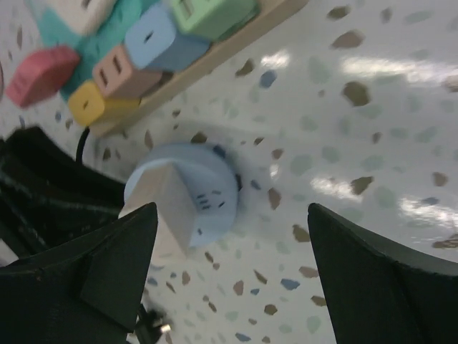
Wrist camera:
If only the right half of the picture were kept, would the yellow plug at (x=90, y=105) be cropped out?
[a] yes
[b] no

[a]

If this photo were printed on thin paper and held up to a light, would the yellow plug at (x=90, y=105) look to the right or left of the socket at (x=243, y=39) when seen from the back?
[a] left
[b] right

[b]

